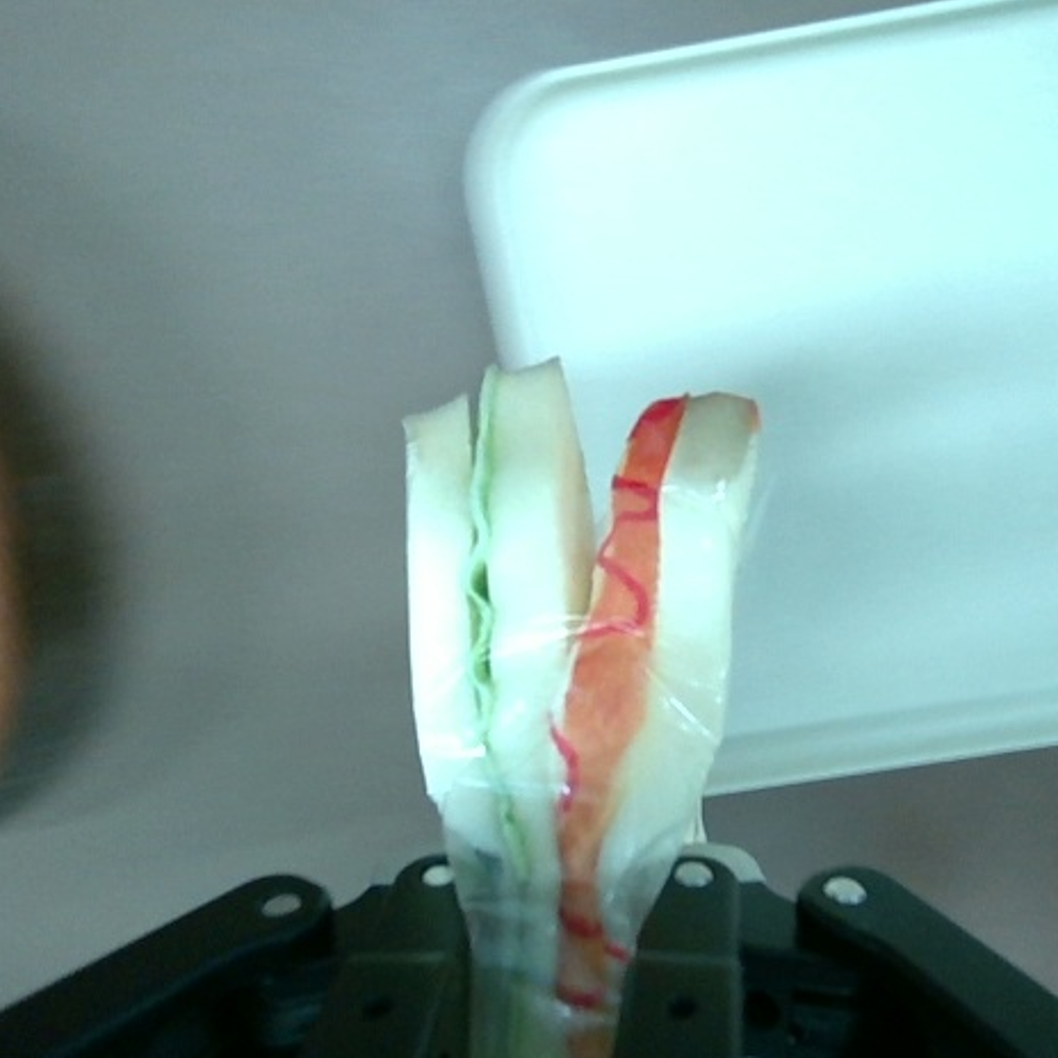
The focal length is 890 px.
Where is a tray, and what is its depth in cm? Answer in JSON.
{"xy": [1004, 375], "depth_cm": 30.9}
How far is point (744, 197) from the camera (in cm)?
29.1
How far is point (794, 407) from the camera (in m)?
0.313
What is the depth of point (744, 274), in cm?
29.8
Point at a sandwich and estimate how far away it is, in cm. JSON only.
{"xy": [573, 650], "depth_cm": 11.9}
